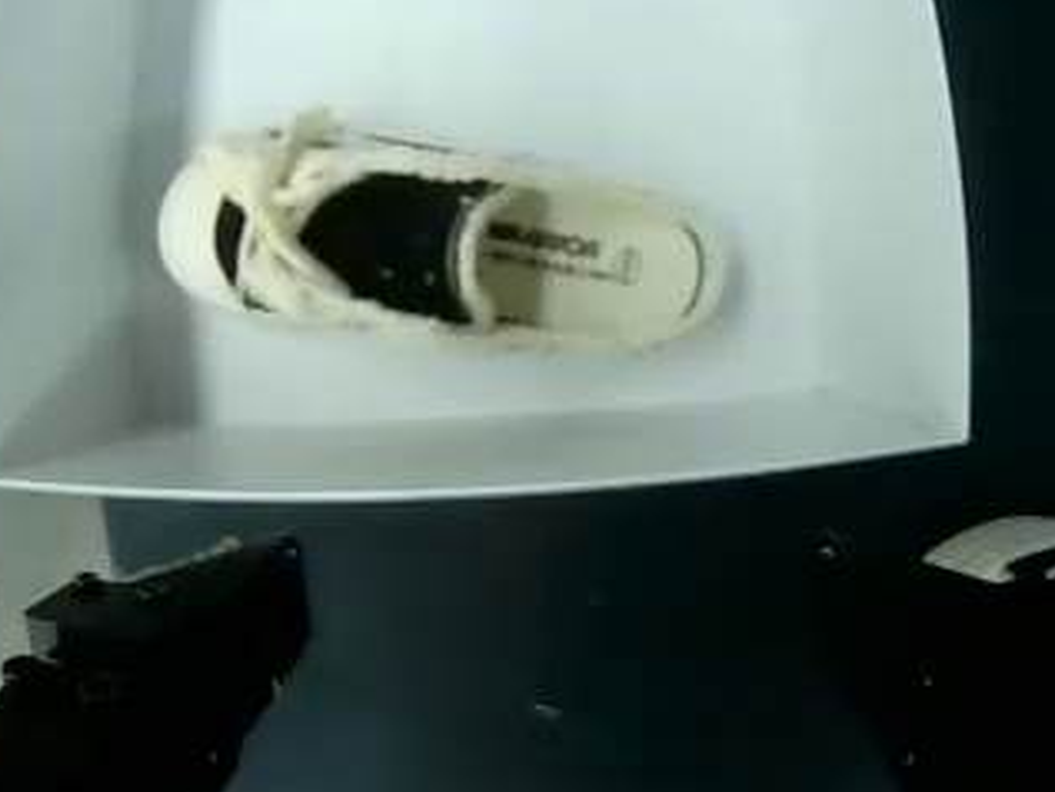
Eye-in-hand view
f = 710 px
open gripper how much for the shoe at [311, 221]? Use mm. Approximately 71 millimetres.
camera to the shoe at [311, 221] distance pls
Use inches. Around 10.9 inches.
